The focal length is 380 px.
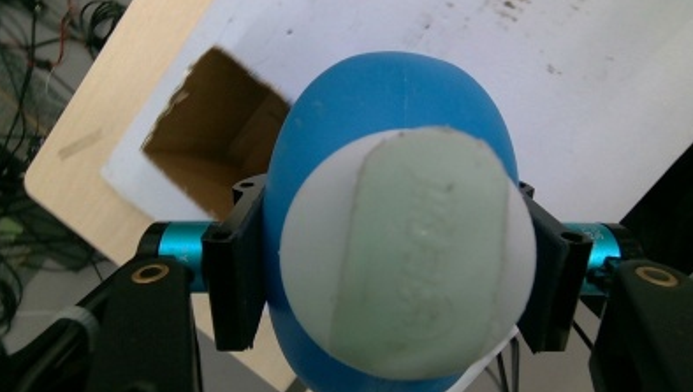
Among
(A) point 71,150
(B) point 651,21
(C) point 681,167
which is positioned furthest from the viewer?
(C) point 681,167

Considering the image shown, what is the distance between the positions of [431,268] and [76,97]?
54.4 centimetres

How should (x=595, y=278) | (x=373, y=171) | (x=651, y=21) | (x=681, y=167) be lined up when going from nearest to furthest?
(x=373, y=171) < (x=595, y=278) < (x=651, y=21) < (x=681, y=167)

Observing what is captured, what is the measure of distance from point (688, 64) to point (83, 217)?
0.710 meters

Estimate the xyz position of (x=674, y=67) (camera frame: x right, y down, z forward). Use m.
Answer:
(0.337, -0.132, 0.390)

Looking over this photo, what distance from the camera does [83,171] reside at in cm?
47.3

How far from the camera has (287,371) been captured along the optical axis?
47.9 cm

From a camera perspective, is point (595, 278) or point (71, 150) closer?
point (595, 278)

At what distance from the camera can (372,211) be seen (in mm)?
60

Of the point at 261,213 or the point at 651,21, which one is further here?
the point at 651,21

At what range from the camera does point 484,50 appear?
40.3 cm

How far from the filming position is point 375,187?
60 millimetres

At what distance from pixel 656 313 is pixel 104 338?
0.279 ft

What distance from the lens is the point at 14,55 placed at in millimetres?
1204

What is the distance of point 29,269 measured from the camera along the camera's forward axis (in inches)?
50.70

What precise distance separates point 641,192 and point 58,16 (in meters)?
1.543

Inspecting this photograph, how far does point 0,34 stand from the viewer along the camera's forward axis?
1198 mm

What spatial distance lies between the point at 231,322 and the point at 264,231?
0.021 m

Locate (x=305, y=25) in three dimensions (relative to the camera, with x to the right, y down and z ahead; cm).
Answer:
(-4.5, -18.7, 41.6)

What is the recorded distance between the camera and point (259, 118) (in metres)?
0.431

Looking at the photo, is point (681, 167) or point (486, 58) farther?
point (681, 167)

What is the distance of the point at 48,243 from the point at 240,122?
1.254 metres

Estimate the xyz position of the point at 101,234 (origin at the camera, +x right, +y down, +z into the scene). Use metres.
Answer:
(-0.314, 0.049, 0.484)
